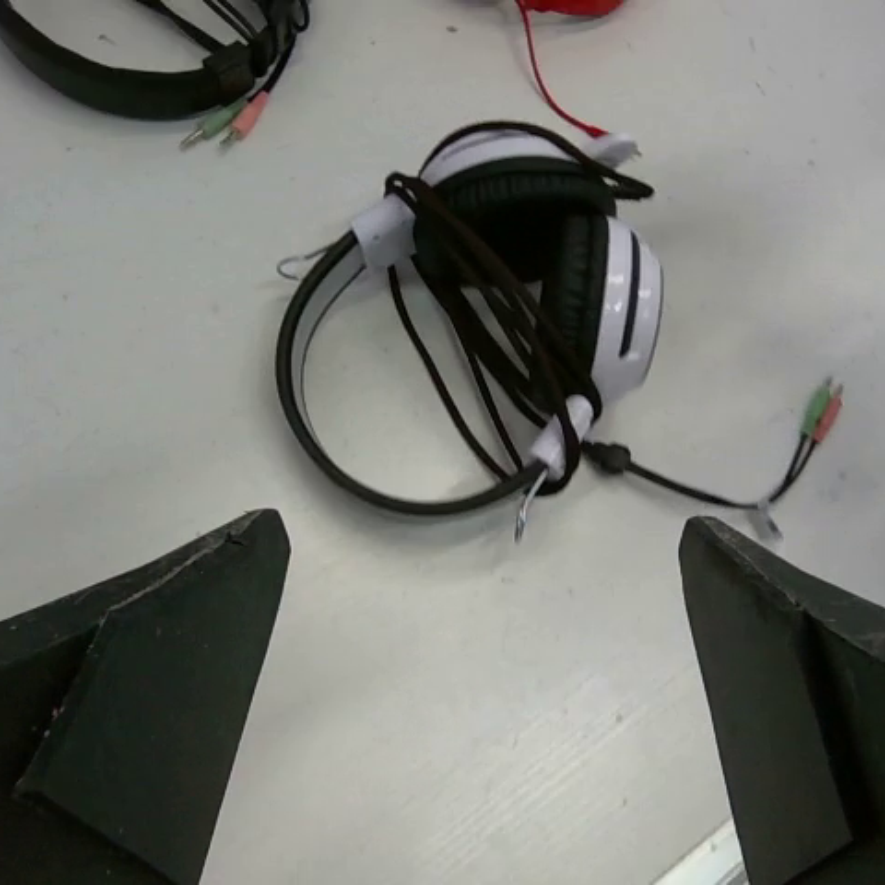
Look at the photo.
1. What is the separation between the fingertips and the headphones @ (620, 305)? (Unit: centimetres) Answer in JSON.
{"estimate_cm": 19.7}
